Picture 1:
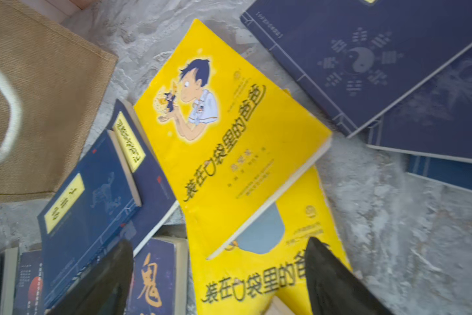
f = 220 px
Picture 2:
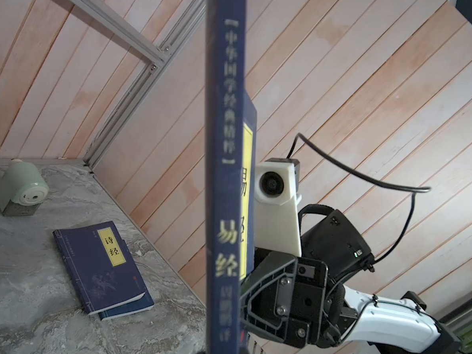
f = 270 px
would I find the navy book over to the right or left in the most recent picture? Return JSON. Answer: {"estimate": "left"}
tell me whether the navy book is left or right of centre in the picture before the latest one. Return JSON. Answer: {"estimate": "right"}
